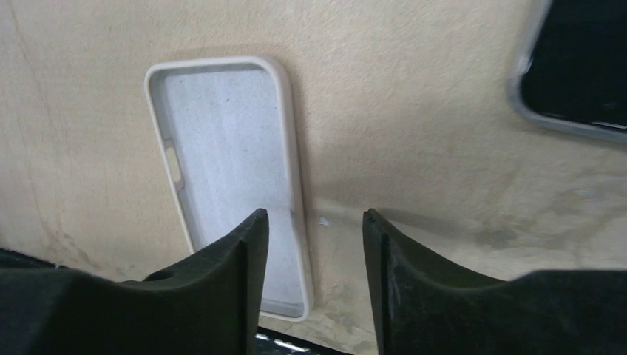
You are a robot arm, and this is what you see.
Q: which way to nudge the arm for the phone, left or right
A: right
